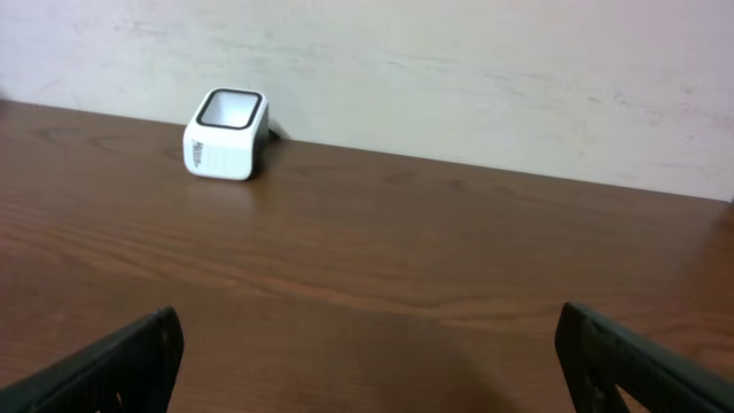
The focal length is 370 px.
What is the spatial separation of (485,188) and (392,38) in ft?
0.835

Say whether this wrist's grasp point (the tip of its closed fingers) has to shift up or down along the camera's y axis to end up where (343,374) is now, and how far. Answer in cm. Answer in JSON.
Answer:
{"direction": "down", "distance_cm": 8.7}

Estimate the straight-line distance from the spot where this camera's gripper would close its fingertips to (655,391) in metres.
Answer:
0.060

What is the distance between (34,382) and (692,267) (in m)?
0.575

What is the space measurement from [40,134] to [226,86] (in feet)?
0.903

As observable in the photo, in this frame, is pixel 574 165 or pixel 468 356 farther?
pixel 574 165

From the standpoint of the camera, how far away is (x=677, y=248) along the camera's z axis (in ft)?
1.523

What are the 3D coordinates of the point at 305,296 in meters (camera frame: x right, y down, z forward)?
(-0.051, 0.081, 0.328)

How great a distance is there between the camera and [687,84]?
0.525 metres

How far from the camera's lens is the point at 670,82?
525mm

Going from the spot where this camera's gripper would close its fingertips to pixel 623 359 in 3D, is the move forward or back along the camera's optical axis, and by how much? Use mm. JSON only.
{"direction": "back", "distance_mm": 22}

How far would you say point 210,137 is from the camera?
0.457 m

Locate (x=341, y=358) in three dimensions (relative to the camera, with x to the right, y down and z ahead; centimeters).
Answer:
(-1.7, 11.5, 27.9)

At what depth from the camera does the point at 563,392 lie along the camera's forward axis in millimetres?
272

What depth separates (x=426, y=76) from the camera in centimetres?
55.0

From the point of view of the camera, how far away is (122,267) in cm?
33.3

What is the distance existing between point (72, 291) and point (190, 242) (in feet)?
0.333

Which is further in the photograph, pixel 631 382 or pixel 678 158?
pixel 678 158

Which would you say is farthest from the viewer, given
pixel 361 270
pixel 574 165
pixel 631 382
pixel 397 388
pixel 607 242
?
pixel 574 165

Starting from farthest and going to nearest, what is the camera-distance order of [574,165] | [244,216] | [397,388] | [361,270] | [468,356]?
1. [574,165]
2. [244,216]
3. [361,270]
4. [468,356]
5. [397,388]

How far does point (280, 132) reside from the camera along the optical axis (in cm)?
61.6

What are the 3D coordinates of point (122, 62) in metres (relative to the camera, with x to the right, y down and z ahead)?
(-0.384, -0.227, 0.587)

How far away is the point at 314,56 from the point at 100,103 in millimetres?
384

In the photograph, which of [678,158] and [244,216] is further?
[678,158]

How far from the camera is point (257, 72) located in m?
0.572

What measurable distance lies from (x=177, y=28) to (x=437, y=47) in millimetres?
387

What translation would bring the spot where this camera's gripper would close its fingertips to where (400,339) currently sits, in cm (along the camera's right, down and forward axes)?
(3.0, 7.3, 20.5)
